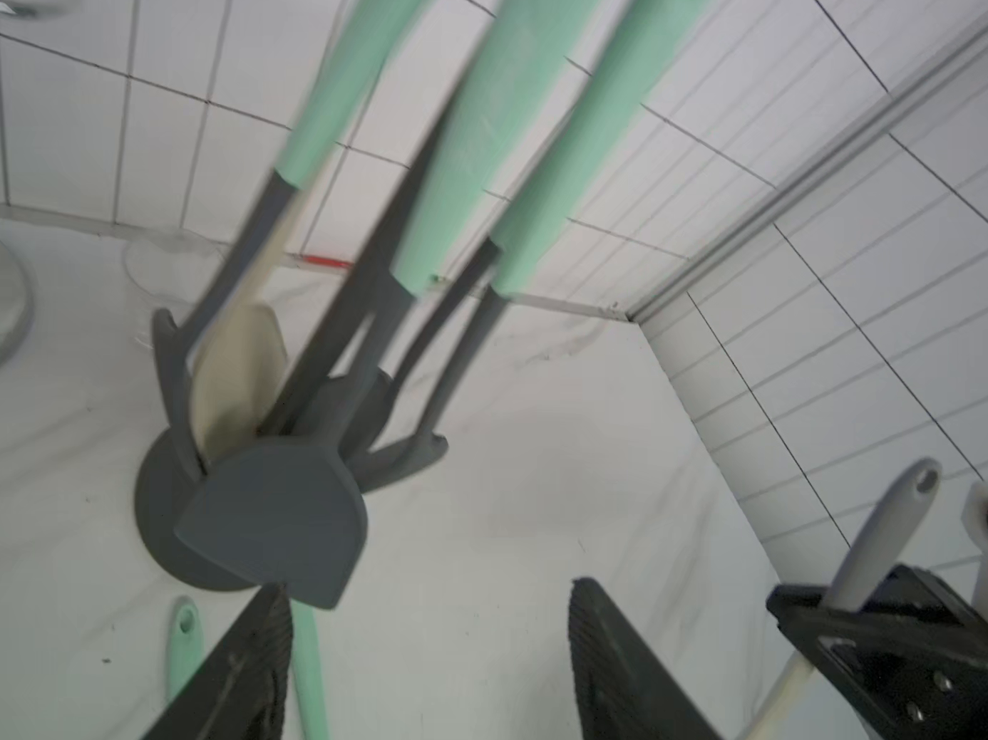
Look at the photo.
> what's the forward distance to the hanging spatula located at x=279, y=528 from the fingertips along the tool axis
around 11.4 centimeters
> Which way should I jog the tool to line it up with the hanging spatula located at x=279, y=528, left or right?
left
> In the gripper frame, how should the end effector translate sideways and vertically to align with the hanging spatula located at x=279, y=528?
left 7.3 centimeters, then down 10.9 centimeters
